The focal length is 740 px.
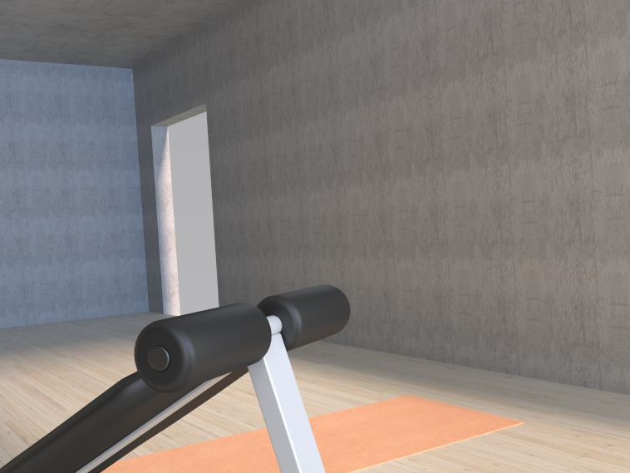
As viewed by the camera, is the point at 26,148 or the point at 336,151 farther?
the point at 26,148

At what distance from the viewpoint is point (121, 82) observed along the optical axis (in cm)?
841

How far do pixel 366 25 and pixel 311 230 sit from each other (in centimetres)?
154

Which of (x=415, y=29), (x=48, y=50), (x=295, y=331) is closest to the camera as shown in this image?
(x=295, y=331)

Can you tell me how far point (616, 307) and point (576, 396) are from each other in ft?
1.48

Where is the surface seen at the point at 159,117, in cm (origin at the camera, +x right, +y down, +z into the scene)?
(-165, -126, 790)

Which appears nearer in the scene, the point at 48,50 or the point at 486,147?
the point at 486,147

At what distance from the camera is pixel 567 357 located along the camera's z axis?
3.58 meters

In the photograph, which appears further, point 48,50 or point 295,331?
point 48,50

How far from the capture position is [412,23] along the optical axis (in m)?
4.42

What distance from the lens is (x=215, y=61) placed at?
21.9ft

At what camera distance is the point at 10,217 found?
775 centimetres

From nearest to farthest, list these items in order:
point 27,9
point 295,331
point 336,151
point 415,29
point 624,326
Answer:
point 295,331
point 624,326
point 415,29
point 336,151
point 27,9

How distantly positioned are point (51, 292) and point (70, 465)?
24.0 feet

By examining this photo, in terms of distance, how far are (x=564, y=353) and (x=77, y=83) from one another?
635 centimetres

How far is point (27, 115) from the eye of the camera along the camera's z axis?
786 centimetres

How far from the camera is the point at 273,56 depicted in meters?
5.81

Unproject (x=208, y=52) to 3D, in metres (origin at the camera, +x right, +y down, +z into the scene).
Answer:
(-0.97, -1.67, 6.80)

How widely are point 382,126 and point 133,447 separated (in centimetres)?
367

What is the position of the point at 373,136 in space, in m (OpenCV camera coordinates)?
(0.38, -0.65, 4.80)

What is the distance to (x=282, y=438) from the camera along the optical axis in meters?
0.96

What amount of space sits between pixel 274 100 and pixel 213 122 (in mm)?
1137

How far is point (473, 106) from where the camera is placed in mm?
4035
